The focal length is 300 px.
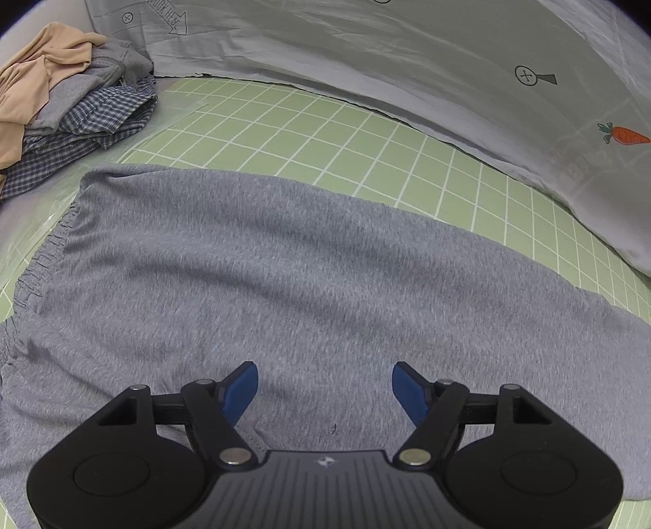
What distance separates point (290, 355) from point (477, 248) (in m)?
0.18

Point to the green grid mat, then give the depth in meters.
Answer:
[326,134], 0.307 meters

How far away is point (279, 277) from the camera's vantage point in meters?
0.20

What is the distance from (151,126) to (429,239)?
0.37 metres

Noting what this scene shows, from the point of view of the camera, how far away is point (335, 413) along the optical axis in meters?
0.17

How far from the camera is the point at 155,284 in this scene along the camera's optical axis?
0.662 ft

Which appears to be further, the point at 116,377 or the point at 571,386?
the point at 571,386

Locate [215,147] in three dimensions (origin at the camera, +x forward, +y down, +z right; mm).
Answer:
(288, -161, -119)

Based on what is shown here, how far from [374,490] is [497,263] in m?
0.24

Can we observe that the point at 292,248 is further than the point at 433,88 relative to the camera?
No

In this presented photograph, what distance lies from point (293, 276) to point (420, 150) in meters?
0.23

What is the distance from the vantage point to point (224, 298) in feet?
0.66

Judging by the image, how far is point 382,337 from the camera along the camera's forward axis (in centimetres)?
19.9

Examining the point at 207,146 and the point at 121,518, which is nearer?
the point at 121,518

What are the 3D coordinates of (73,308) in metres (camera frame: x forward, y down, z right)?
(0.184, 0.011, -0.204)

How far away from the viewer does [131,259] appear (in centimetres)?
19.9

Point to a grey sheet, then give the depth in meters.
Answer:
(407, 61), 0.283 meters

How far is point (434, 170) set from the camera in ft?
0.97

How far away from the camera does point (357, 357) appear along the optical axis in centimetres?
18.9
